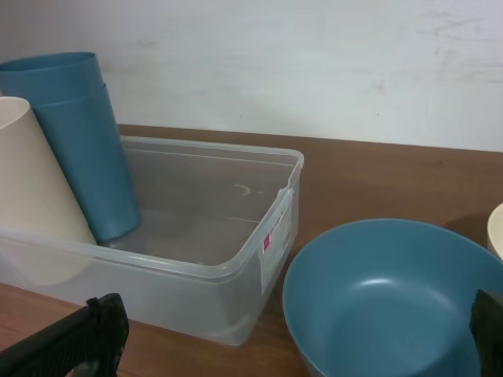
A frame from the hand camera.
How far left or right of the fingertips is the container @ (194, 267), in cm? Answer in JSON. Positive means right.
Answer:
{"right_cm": -6.4}
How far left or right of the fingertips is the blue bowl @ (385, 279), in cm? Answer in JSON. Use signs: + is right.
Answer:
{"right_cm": 8.6}
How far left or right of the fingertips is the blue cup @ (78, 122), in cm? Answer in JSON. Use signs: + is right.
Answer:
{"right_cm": -20.6}
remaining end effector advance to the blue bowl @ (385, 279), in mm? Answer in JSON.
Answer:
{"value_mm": 178}
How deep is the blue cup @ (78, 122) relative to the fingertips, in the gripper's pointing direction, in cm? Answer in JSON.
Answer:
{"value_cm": 24.8}
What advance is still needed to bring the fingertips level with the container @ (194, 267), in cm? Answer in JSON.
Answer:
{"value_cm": 11.0}
